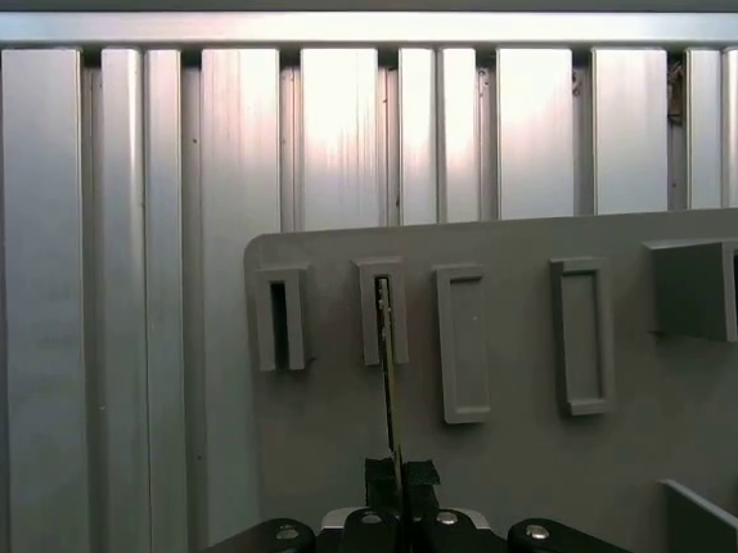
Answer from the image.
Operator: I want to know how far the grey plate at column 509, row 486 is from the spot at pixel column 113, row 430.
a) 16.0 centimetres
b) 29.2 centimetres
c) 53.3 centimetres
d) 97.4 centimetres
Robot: a)
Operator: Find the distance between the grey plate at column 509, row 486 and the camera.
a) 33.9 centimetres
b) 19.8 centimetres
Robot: b)
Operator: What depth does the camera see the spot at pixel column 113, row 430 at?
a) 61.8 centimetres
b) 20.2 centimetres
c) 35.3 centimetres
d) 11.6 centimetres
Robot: b)
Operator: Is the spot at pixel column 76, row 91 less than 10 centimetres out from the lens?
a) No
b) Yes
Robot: a)
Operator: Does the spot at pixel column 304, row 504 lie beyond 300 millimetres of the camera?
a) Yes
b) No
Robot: b)
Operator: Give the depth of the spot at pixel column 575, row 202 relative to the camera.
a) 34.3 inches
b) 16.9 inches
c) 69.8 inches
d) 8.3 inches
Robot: d)
